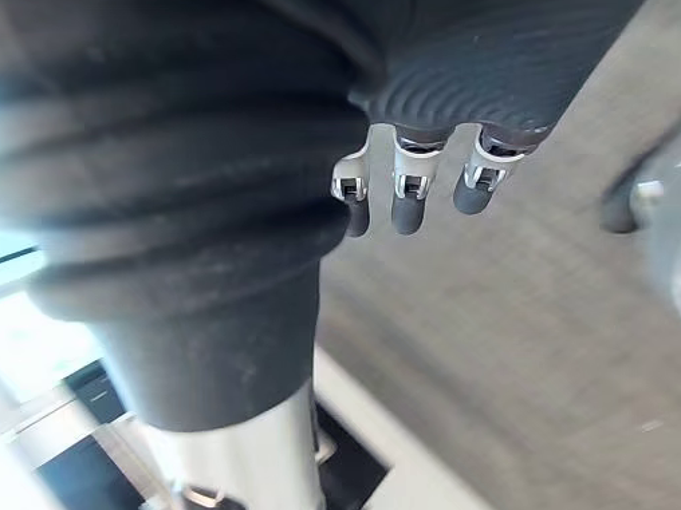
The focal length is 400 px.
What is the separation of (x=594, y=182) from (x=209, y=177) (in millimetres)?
680

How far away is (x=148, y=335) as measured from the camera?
55 mm

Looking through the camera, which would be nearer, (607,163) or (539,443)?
(607,163)

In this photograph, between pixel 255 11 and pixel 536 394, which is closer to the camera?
pixel 255 11

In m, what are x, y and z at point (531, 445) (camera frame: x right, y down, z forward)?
(0.429, 0.428, 0.894)

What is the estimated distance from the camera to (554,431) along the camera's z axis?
2.714 feet

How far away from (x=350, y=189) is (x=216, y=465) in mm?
123

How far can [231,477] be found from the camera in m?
0.06

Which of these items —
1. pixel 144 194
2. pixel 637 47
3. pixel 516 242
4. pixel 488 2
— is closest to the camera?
pixel 144 194

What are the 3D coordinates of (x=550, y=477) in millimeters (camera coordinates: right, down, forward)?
(477, 506, 902)

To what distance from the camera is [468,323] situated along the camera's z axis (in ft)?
2.78

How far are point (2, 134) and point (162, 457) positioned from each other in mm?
53

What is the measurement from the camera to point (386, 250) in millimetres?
902

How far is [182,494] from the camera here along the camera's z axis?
0.07m

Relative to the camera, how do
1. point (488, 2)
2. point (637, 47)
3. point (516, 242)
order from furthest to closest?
point (516, 242) > point (637, 47) > point (488, 2)

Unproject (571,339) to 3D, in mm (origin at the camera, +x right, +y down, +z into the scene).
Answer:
(412, 151, 722)

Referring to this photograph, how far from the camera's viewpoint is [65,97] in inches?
1.71

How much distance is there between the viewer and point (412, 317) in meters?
0.96

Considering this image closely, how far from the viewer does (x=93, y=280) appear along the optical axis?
5.1cm

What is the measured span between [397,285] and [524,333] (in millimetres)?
285

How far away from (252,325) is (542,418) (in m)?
0.95

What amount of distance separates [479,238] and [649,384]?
366 mm
